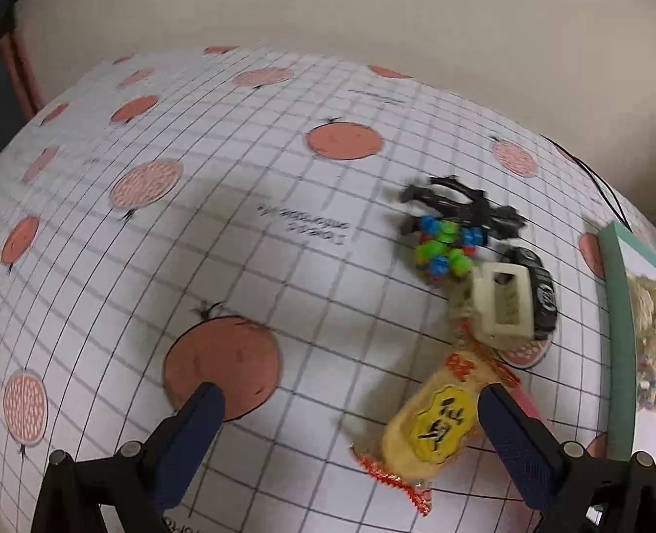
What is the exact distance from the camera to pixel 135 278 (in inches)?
6.97

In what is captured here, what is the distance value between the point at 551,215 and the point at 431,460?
10.54 inches

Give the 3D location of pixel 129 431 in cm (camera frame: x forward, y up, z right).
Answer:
(12.7, -9.0, -11.9)

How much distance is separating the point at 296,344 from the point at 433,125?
0.28m

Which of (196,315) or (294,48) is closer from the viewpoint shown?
(196,315)

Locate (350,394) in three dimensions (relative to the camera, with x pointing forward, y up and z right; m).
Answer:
(0.150, -0.068, 0.012)

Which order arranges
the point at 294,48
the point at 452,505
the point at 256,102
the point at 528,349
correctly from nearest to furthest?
the point at 452,505 < the point at 528,349 < the point at 256,102 < the point at 294,48

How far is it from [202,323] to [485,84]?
50.2 cm

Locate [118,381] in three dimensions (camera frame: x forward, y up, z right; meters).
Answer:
(0.141, -0.065, -0.130)

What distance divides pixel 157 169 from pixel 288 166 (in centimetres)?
12.1

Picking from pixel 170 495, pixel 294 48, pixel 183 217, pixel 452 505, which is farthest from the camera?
pixel 294 48

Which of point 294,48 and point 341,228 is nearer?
point 341,228

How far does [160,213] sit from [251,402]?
15.6cm

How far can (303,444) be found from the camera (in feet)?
0.44

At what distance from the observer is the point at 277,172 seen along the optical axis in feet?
0.76

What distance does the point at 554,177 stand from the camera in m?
0.28

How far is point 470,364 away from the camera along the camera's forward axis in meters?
0.14

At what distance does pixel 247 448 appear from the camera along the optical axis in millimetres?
132

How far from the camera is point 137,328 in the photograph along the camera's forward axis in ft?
0.52

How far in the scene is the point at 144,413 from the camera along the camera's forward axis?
13.4 centimetres

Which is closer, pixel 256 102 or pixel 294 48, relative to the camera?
pixel 256 102

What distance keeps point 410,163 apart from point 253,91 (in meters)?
0.20

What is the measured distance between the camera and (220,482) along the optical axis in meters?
0.12
